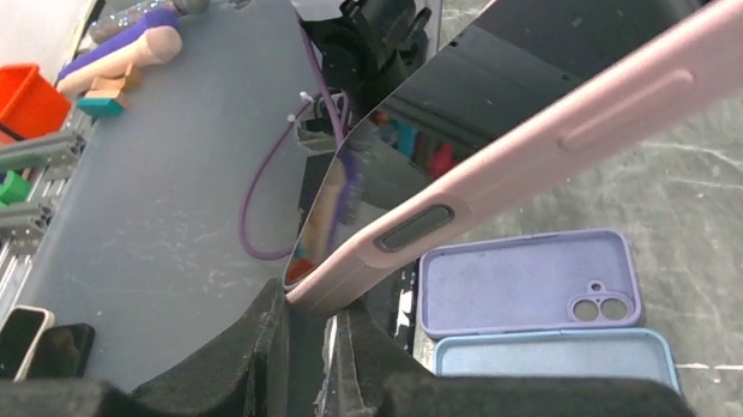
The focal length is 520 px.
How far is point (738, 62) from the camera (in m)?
0.06
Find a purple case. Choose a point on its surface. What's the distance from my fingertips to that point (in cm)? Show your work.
Where the fingertips would meet: at (315, 295), depth ~ 14.9 cm
Purple case: at (549, 280), depth ~ 38.2 cm
Forward = object depth - fingertip depth = 38.2 - 14.9 = 23.3 cm
Right of the fingertips ~ 16.4 cm
Down from the fingertips ~ 1.9 cm
Total distance = sqrt(forward**2 + right**2 + down**2) = sqrt(23.3**2 + 16.4**2 + 1.9**2) = 28.6 cm
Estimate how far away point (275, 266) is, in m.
0.49
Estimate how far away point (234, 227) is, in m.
0.54
